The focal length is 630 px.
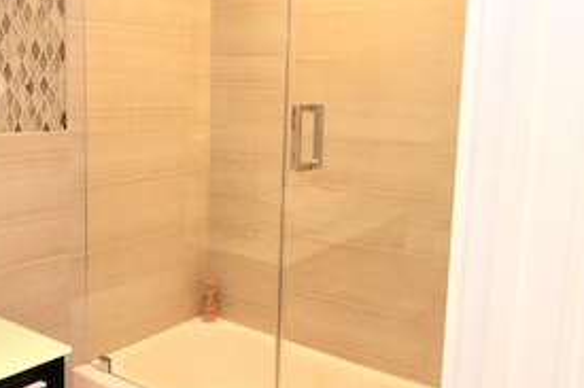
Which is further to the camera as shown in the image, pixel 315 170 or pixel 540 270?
pixel 315 170

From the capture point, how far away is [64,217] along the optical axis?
2.32 meters

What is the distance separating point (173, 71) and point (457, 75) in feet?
4.01

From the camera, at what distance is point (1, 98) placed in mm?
2043

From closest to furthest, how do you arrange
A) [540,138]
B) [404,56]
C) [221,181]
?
[540,138]
[404,56]
[221,181]

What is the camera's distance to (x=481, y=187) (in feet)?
2.63

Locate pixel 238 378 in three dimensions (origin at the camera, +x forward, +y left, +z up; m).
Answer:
(2.86, 0.25, -0.84)

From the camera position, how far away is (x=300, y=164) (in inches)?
106

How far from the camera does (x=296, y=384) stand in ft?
8.78

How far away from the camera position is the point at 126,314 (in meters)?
2.68

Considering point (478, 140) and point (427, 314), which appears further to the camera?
point (427, 314)

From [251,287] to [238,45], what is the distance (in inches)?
44.3

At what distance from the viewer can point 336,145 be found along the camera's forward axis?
103 inches

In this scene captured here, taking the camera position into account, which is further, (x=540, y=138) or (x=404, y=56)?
(x=404, y=56)

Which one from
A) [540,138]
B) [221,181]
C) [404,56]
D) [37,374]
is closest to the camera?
[540,138]

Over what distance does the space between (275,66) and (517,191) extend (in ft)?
6.84

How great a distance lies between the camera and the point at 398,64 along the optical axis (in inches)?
96.2

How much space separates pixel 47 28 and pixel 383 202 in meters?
1.43

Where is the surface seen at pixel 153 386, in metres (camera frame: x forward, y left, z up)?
(2.50, 0.56, -0.77)

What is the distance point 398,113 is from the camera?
97.3 inches

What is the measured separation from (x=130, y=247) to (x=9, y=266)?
60 centimetres

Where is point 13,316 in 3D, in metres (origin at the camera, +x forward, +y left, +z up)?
(2.19, 1.00, -0.44)

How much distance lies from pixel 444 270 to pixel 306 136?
0.77 metres
